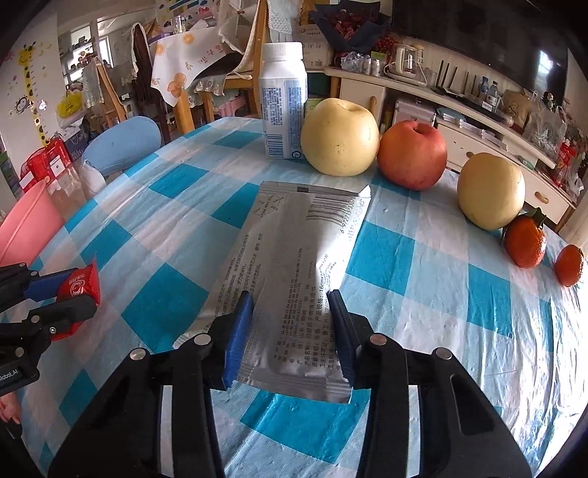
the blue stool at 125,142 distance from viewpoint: 0.460 m
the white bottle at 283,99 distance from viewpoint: 0.194 m
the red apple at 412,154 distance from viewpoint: 0.177 m
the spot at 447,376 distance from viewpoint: 0.051 m
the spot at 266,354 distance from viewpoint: 0.104 m
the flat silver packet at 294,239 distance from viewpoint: 0.136 m
